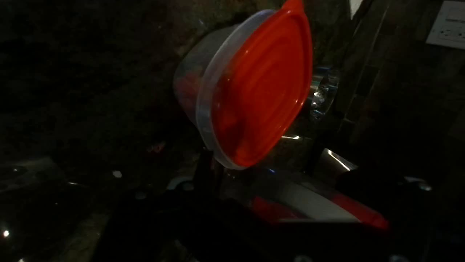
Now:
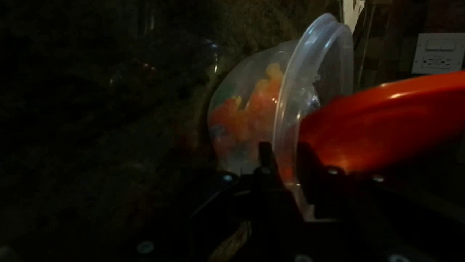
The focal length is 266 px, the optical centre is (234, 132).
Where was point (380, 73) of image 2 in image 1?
[395, 38]
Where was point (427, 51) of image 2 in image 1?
[446, 21]
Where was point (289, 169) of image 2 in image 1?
[211, 131]
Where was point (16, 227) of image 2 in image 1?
[46, 145]
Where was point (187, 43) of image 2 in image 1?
[158, 32]
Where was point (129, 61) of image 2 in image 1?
[111, 49]
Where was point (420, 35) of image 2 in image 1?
[444, 2]
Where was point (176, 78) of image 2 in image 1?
[149, 57]
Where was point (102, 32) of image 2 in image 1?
[92, 33]
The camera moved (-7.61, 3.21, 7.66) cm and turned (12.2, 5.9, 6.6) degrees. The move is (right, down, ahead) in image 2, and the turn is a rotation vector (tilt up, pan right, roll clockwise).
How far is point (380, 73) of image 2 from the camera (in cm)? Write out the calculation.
Same point in image 1: (395, 38)
Lens distortion: small
With the camera's turn undone = (395, 38) rotated by (-12.2, -5.9, -6.6) degrees = (345, 87)
Shift in x = 345 - 380 = -35 px
Pixels from centre = 345 - 234 = 111 px
Depth = (focal length × move right - pixels from centre × move ahead) / shift = (266 × (-7.61) - 111 × 7.66) / (-35) = (-2024.26 - 850.26) / (-35) = -2874.52 / (-35) = 82.1 cm
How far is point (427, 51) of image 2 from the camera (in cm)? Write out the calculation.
Same point in image 1: (446, 21)
Lens distortion: small
With the camera's turn undone = (446, 21) rotated by (-12.2, -5.9, -6.6) degrees = (384, 69)
Shift in x = 384 - 427 = -43 px
Pixels from centre = 384 - 234 = 150 px
Depth = (focal length × move right - pixels from centre × move ahead) / shift = (266 × (-7.61) - 150 × 7.66) / (-43) = (-2024.26 - 1149) / (-43) = -3173.26 / (-43) = 73.8 cm
